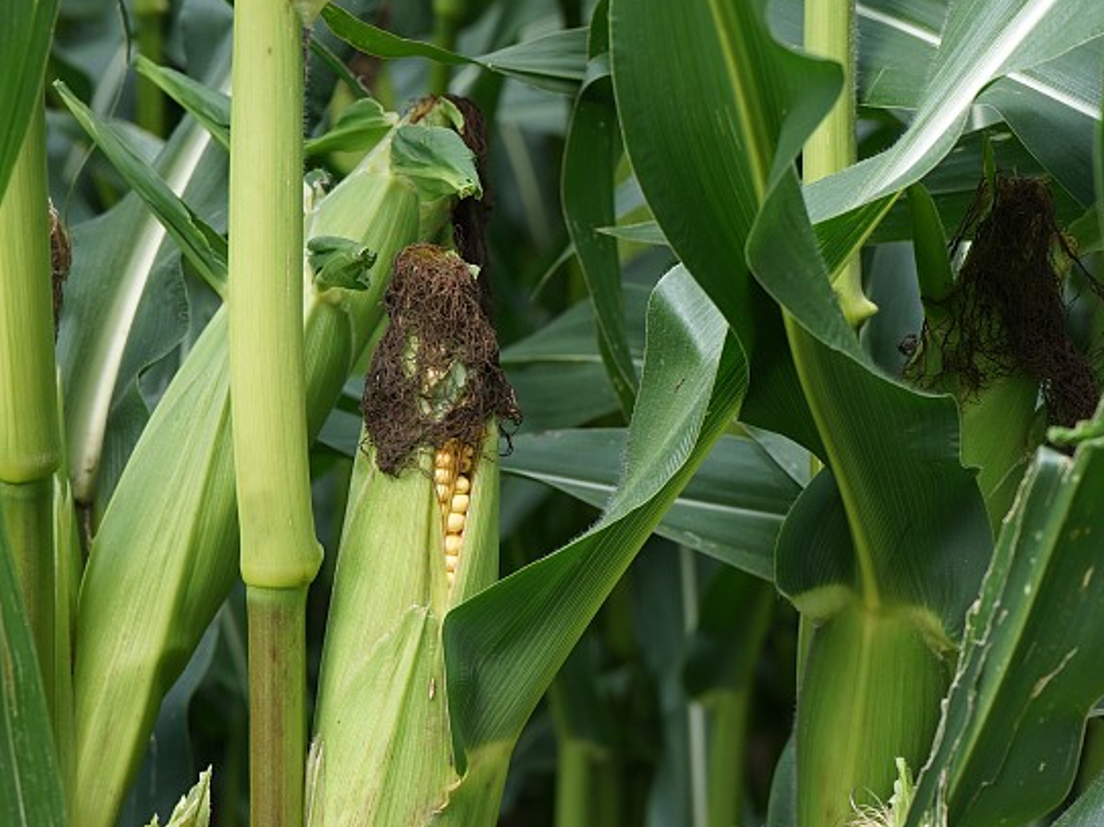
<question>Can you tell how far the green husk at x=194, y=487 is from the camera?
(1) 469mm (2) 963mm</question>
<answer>2</answer>
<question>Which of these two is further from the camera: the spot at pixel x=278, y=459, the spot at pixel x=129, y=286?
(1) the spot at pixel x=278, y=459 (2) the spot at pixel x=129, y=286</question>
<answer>2</answer>
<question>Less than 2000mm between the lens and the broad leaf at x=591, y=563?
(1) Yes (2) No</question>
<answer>1</answer>
